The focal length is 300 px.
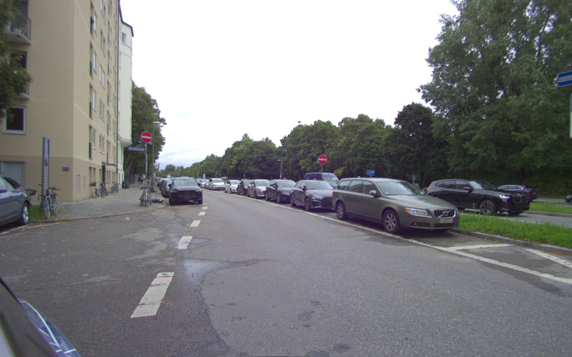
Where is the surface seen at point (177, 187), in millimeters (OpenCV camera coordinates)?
(-6006, 568, 17115)

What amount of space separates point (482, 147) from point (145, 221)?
138 feet

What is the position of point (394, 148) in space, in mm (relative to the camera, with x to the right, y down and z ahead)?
(19095, -4817, 50404)

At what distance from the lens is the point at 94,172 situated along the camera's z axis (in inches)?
885

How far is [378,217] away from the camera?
335 inches

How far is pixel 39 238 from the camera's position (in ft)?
21.5

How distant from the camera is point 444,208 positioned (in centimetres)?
748

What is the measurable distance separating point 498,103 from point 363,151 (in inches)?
1041

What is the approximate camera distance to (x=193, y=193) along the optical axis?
1746 centimetres

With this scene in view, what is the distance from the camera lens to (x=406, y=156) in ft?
161

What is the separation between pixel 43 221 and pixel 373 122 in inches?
2880

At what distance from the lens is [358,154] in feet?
201

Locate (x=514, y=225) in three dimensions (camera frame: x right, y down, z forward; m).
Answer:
(5.50, 1.10, 7.01)

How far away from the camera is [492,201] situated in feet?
44.0

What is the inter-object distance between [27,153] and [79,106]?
3829mm

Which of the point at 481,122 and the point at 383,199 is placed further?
the point at 481,122

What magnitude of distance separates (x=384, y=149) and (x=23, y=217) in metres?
50.1

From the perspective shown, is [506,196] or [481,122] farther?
[481,122]

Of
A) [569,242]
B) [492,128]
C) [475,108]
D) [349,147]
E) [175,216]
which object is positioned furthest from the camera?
[349,147]

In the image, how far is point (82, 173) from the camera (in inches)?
733

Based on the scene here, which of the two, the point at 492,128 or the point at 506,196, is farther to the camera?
the point at 492,128

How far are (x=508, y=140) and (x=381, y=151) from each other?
22.3 m

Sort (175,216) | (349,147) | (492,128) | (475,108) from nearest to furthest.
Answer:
(175,216), (492,128), (475,108), (349,147)
